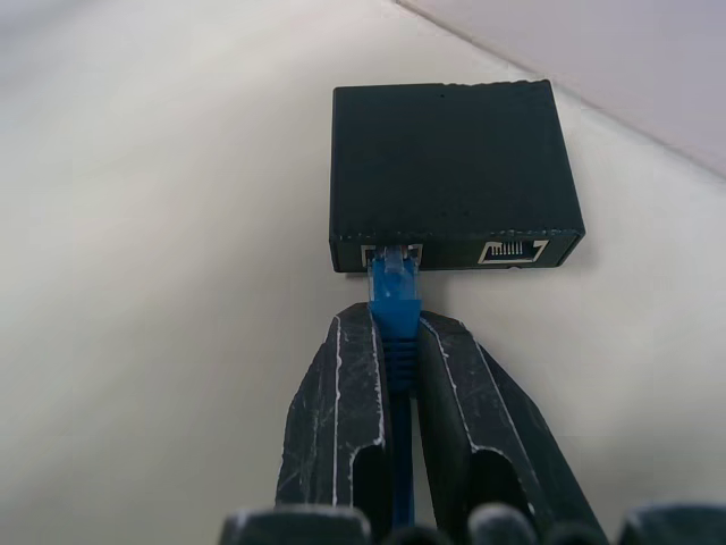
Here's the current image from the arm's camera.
Compute the position of the port relative to the camera in m. Axis convention: x right, y down, z forward.
(0.037, -0.004, 0.105)
